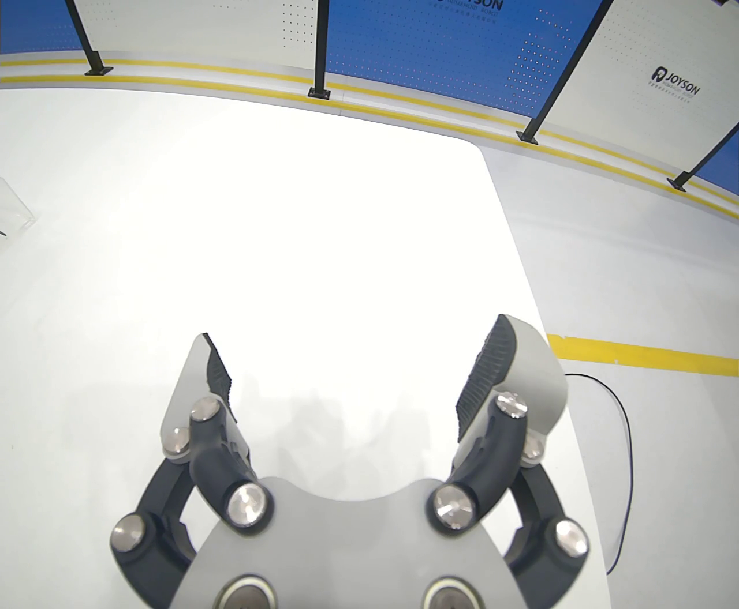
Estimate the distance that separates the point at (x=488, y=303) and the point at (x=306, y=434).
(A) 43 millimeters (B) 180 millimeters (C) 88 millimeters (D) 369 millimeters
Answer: (B) 180 millimeters
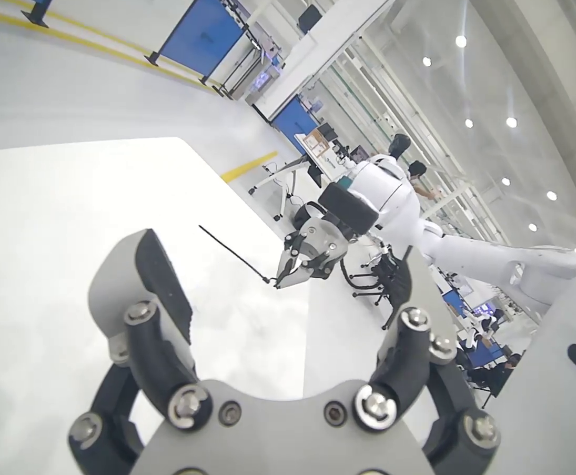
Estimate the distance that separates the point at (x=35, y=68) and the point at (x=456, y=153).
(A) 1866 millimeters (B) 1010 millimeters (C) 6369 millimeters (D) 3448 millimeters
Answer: (C) 6369 millimeters
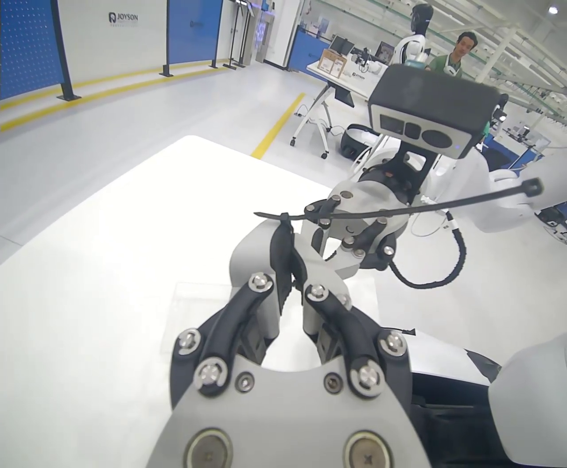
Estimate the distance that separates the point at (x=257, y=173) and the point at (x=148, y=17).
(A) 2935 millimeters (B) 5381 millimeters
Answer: (A) 2935 millimeters
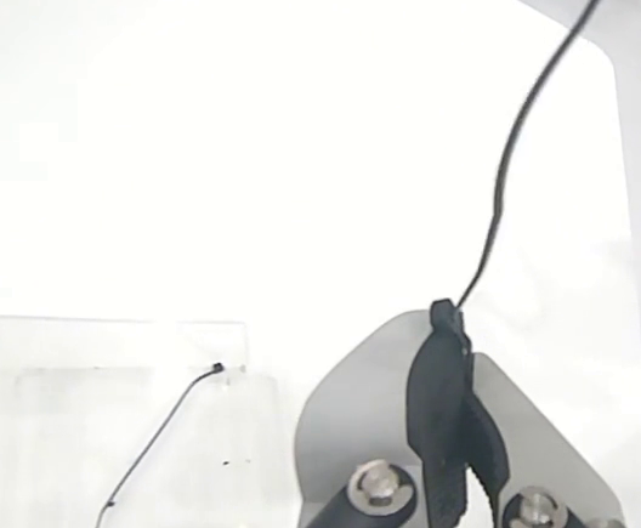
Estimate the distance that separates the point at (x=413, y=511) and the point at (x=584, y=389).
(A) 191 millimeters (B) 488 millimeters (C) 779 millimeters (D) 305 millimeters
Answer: (D) 305 millimeters
